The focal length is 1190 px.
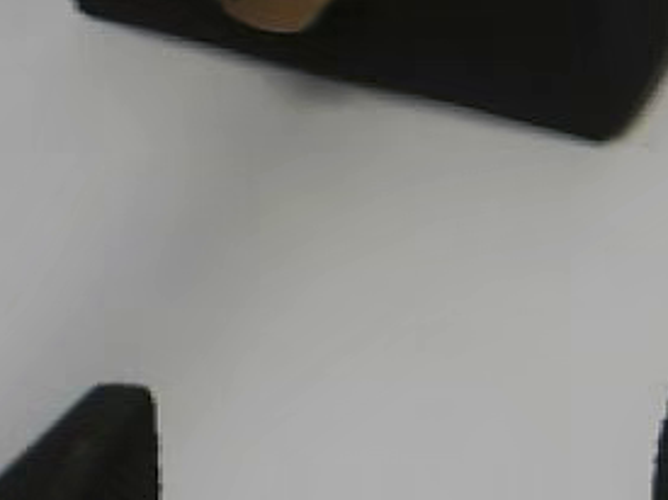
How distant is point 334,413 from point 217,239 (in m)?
0.081

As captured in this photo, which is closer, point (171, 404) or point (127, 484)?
point (127, 484)

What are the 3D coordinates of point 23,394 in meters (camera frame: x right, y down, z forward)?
(-0.096, 0.045, 0.379)

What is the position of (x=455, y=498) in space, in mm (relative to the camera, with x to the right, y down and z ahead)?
(32, 64, 309)

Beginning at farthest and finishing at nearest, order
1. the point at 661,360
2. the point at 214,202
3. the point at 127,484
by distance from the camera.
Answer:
1. the point at 214,202
2. the point at 661,360
3. the point at 127,484

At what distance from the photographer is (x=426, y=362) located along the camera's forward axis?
33.2 centimetres

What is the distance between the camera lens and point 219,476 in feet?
1.100

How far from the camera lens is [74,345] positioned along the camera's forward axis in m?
0.382

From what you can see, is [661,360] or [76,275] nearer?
[661,360]

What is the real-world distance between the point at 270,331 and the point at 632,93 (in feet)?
0.420

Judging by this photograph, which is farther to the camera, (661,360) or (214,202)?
(214,202)

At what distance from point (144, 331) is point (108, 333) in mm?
13

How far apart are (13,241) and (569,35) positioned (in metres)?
0.203

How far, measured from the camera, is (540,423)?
313mm

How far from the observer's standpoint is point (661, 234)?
0.332m

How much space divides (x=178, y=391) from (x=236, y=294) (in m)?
0.035

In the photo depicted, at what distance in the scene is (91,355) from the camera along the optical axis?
14.83 inches

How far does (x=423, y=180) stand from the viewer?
370 mm

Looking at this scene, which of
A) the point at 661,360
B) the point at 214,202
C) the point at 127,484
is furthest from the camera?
the point at 214,202

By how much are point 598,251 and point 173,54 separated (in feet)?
0.601

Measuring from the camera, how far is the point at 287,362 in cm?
34.8

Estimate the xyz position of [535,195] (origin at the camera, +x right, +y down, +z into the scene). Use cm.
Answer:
(6.0, -1.6, 35.2)

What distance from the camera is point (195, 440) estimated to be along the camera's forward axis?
34.6cm
